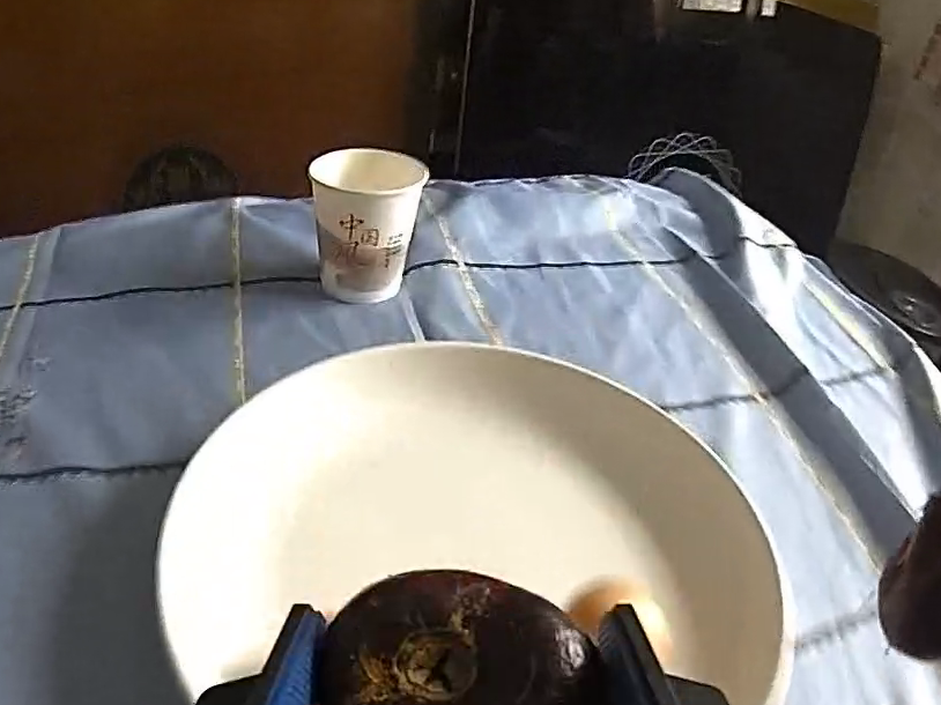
Could you tell me the width of the paper cup at x=357, y=247?
5.9 cm
Tell me how far it is between the dark wrinkled fruit at x=460, y=690 and the paper cup at x=357, y=247.
35.7 cm
Work out which of the white plate at x=531, y=472 and the paper cup at x=357, y=247 is closer to the camera.
The white plate
